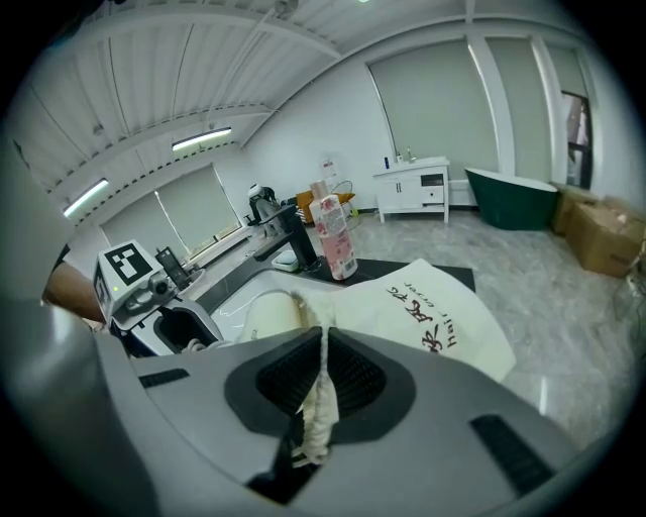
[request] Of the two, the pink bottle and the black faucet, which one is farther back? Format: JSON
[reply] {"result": "black faucet"}
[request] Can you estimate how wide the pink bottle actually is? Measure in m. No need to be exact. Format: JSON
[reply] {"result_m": 0.06}
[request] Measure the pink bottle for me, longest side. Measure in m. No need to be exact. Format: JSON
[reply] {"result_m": 0.21}
